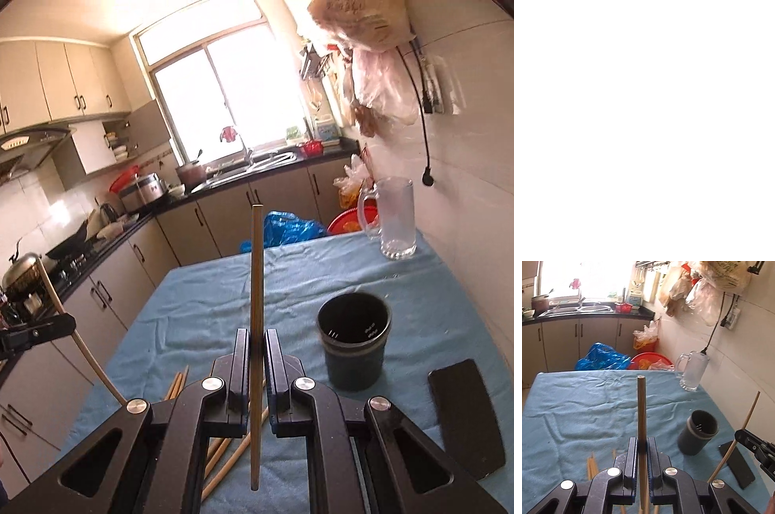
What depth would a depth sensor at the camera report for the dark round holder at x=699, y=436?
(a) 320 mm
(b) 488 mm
a
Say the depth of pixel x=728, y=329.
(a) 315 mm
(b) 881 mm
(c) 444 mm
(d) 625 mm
d
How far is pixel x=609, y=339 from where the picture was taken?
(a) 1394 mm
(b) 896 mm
a
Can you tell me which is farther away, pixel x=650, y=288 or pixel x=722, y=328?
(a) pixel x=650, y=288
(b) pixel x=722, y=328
a
